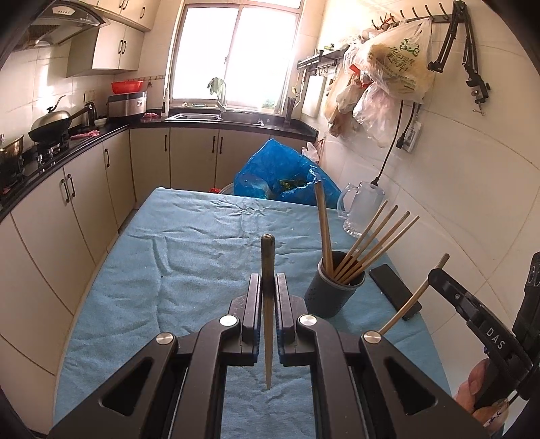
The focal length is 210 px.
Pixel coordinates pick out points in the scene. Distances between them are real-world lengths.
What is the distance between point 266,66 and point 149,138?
4.151ft

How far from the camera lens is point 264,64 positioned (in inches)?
60.64

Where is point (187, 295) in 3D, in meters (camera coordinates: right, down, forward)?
(-0.141, 0.120, 0.327)

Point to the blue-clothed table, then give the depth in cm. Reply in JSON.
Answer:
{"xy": [189, 257], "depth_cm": 39.9}

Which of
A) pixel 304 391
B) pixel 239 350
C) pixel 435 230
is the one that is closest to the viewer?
pixel 239 350

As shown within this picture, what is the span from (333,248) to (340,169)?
713 mm

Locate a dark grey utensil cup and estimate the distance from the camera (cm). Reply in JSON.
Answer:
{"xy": [334, 292], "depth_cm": 29.8}

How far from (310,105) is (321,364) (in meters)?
1.774

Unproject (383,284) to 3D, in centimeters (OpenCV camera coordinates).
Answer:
(27.6, 13.9, 42.6)

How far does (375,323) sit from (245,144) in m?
1.378

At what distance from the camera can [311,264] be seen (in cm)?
45.3

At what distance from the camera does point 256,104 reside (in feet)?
5.859

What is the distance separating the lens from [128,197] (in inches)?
55.57

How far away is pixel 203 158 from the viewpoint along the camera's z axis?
1429mm

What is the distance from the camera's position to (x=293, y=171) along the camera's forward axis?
0.890m

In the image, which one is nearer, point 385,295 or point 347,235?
point 385,295

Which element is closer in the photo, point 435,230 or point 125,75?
point 435,230

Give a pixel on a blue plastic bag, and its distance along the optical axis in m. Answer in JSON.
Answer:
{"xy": [284, 176], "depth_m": 0.897}

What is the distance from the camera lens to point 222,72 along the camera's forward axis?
1561 mm

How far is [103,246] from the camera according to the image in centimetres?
108.3
